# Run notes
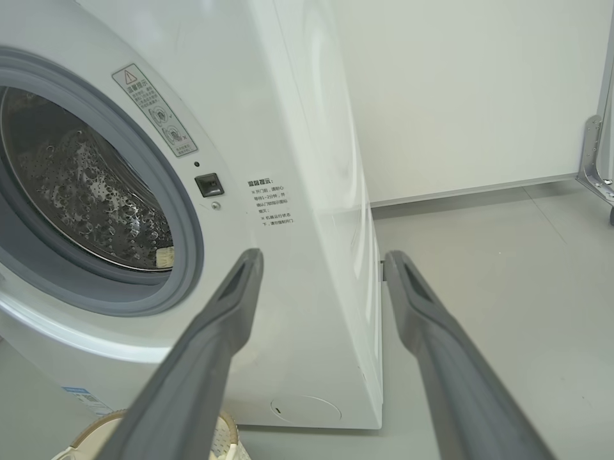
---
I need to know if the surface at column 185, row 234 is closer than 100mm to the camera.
No.
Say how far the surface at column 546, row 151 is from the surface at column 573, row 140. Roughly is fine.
64mm.
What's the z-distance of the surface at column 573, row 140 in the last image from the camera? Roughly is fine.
758mm.
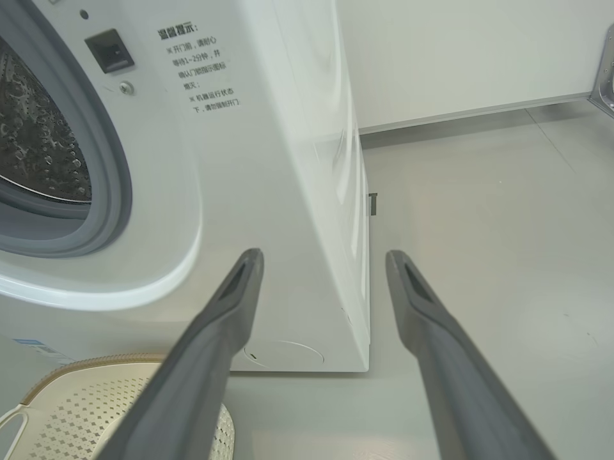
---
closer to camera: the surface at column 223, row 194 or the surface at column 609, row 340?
The surface at column 223, row 194.
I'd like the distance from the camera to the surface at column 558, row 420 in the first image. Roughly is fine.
432mm.
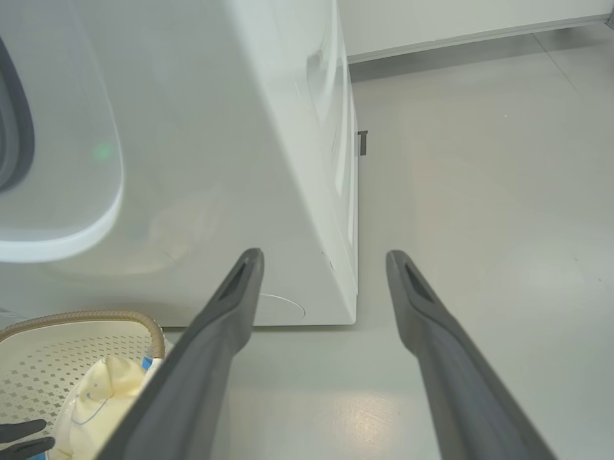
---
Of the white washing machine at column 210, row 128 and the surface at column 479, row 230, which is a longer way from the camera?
The surface at column 479, row 230.
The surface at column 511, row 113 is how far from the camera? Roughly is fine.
587mm.
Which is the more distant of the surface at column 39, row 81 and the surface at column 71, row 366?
The surface at column 71, row 366.
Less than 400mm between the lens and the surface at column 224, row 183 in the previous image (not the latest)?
Yes.
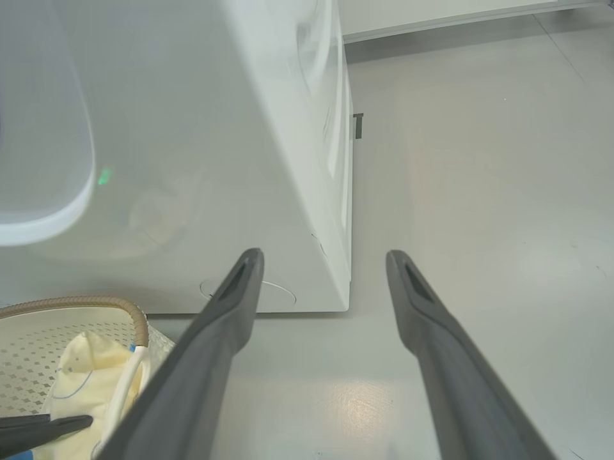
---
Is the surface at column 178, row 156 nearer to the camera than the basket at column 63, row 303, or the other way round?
The surface at column 178, row 156.
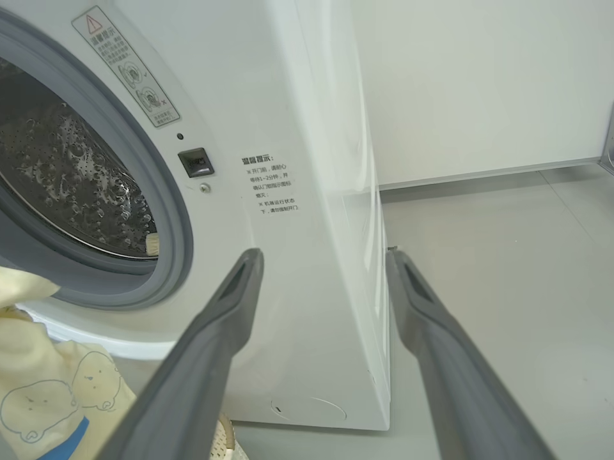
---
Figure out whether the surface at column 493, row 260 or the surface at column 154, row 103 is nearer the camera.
The surface at column 154, row 103.
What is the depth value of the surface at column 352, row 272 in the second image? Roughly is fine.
364mm.
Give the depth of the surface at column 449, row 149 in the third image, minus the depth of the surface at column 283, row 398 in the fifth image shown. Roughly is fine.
157mm.
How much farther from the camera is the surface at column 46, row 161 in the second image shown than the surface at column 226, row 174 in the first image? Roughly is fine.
226mm.
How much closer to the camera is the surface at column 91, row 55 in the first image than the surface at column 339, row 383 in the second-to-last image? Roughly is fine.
125mm.
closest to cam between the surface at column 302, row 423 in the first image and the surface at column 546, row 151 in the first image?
The surface at column 302, row 423 in the first image.
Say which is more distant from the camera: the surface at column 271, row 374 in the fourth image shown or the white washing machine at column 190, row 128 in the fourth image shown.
The surface at column 271, row 374 in the fourth image shown.
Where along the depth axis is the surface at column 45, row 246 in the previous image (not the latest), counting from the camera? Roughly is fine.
276mm.
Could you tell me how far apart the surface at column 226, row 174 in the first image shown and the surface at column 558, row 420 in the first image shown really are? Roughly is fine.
558mm.
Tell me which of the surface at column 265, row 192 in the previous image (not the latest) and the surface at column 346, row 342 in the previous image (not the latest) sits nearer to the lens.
The surface at column 265, row 192 in the previous image (not the latest).
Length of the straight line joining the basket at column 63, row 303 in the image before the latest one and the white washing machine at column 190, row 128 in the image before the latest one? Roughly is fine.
290mm.
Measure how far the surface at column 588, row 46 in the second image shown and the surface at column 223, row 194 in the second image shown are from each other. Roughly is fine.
861mm.
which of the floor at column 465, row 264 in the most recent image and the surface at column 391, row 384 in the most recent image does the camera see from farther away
The floor at column 465, row 264 in the most recent image.
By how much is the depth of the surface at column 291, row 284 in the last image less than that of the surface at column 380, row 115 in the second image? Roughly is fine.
510mm.
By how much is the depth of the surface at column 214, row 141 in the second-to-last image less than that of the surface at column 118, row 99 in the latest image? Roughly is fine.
44mm.
